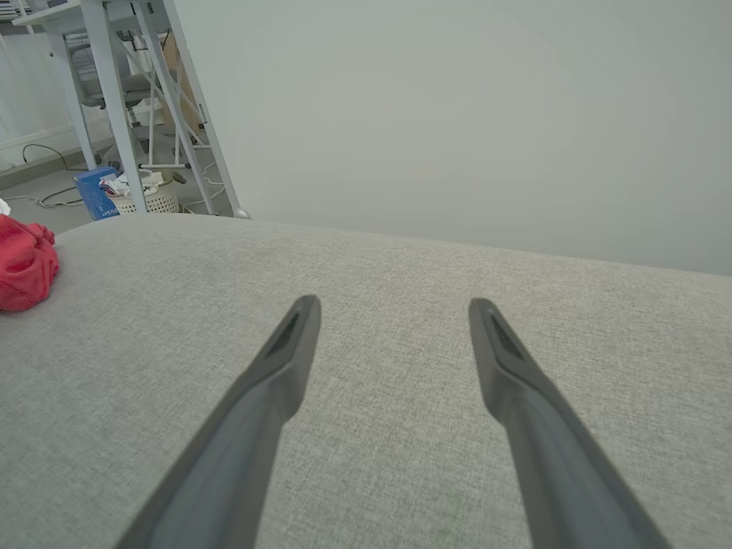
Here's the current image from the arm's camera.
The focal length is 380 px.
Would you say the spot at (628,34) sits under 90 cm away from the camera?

yep

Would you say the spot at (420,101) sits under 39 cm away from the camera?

nope

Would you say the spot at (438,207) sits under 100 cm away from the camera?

yep

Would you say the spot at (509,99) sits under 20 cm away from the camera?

nope

